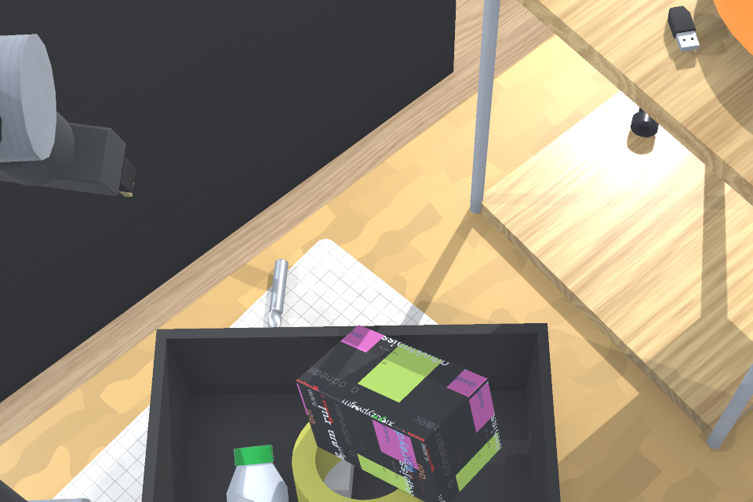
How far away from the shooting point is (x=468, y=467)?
34.49 inches

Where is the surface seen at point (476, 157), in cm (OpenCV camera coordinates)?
(8.5, -7.9, 105.8)

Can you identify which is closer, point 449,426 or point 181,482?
point 449,426

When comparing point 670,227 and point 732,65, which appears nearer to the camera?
point 732,65

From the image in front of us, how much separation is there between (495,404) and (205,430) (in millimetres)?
244

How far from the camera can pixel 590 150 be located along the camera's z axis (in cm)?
114.7

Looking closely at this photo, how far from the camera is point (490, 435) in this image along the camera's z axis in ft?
2.907

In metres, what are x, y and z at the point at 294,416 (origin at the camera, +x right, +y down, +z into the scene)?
(-0.069, 0.139, 1.049)

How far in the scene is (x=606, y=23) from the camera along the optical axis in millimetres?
822

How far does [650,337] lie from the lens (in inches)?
41.63

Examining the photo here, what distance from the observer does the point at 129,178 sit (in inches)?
37.05

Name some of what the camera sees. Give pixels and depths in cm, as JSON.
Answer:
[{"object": "box", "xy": [401, 414], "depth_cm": 85.1}]

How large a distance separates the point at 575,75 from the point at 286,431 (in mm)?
448

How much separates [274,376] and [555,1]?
0.388 meters

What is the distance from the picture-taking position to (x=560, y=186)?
113.0cm

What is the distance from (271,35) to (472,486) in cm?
73.5

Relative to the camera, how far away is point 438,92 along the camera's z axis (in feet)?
6.372

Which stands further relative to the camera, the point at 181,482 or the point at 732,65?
the point at 181,482
